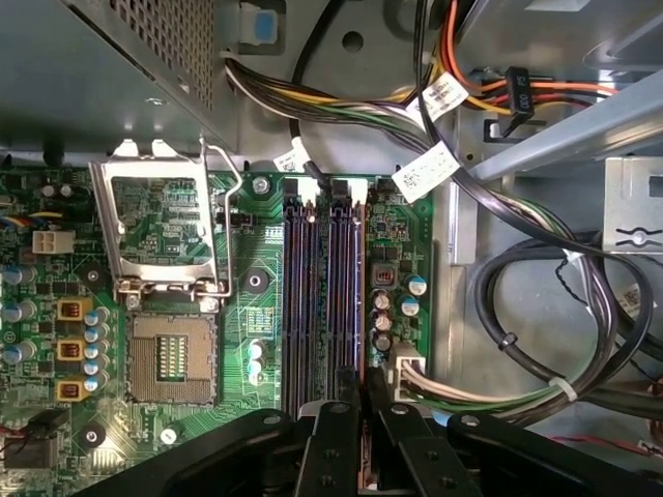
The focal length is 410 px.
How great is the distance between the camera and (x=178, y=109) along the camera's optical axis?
0.126 meters

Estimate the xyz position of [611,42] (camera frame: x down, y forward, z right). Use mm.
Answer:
(-80, 154, 106)

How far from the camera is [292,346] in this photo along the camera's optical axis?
0.601 feet

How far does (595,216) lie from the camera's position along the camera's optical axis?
0.192 metres

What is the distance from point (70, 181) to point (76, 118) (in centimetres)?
6.0

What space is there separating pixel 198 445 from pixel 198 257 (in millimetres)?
110

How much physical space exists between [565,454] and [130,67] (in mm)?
131

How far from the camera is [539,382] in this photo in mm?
202

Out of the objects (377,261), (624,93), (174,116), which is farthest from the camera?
(377,261)

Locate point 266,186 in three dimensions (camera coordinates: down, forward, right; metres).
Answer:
(-0.030, 0.185, -0.029)

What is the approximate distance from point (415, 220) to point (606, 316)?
0.082 metres

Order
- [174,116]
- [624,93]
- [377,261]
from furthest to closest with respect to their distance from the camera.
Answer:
[377,261] → [174,116] → [624,93]

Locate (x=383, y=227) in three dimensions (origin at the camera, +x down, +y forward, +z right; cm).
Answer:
(-1.2, 18.7, 2.3)

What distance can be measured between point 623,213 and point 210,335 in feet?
0.564

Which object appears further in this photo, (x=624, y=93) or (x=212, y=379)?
(x=212, y=379)

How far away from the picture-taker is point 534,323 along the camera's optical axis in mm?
203

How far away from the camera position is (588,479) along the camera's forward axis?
7.8 centimetres

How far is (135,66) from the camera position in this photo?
0.095 metres

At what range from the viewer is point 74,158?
7.56 inches

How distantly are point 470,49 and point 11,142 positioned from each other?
0.196 m

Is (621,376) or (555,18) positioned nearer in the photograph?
(555,18)

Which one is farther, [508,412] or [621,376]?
[621,376]

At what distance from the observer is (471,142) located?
0.623 ft
